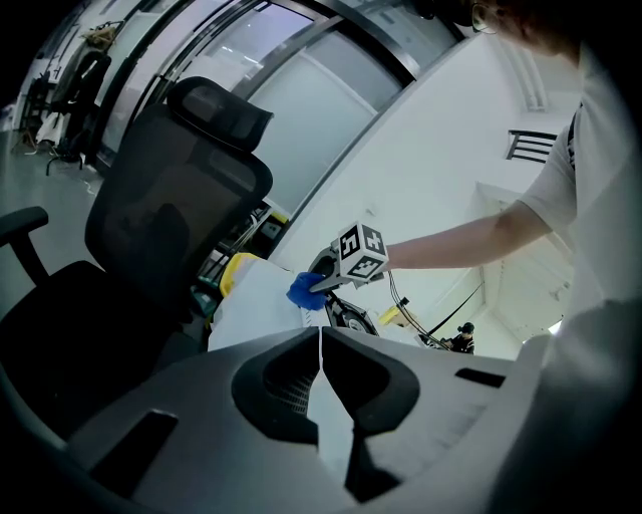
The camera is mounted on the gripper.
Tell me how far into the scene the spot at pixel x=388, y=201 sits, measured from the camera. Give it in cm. 106.9
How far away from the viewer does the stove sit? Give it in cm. 38.6
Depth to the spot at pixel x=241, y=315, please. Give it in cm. 28.3
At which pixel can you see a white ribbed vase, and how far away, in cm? No white ribbed vase in this image.
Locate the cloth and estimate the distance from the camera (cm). x=302, y=292, 35.4 cm
